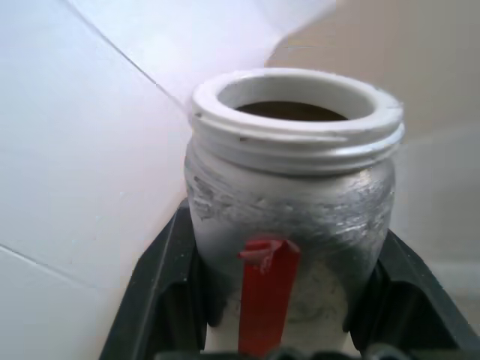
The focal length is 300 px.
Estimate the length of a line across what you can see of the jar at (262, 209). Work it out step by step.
Actual size ~ 4.1 cm
Edges: (189, 201), (387, 224)
Apparent size = sqrt((387 - 189)**2 + (224 - 201)**2) = 199 px
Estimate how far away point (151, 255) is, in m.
0.064
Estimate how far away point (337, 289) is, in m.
0.060
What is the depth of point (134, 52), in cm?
61.4
